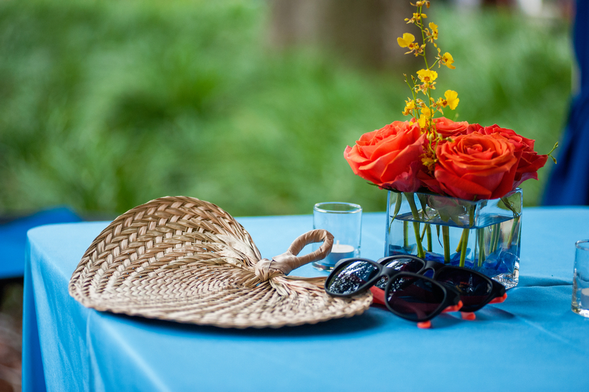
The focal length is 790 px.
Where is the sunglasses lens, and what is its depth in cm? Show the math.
Pixel: (414, 297)
Endpoints: (388, 294), (443, 300)
Span in the image = sqrt((443 - 388)^2 + (300 - 294)^2) = 55 px
Physical span: about 5.1 cm
Distance from the camera = focal length * physical span / span in the image = 790 * 5.1 / 55 = 73.3 cm
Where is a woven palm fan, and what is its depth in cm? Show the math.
Pixel: (202, 270)
Endpoints: (84, 254), (369, 296)
Span in the image = sqrt((369 - 84)^2 + (296 - 254)^2) = 288 px
Physical span: about 28.3 cm
Distance from the camera = focal length * physical span / span in the image = 790 * 28.3 / 288 = 77.6 cm
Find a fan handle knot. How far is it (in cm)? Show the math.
Pixel: (292, 257)
Endpoints: (256, 276), (333, 236)
Span in the image = sqrt((333 - 256)^2 + (276 - 236)^2) = 87 px
Physical span: about 8.7 cm
Distance from the camera = focal length * physical span / span in the image = 790 * 8.7 / 87 = 79.0 cm
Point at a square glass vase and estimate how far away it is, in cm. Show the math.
Pixel: (458, 231)
Endpoints: (387, 218), (519, 243)
Span in the image = sqrt((519 - 387)^2 + (243 - 218)^2) = 134 px
Physical span: about 13.4 cm
Distance from the camera = focal length * physical span / span in the image = 790 * 13.4 / 134 = 79.0 cm
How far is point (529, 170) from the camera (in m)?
0.773
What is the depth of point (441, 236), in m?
0.786
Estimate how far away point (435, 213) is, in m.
0.783
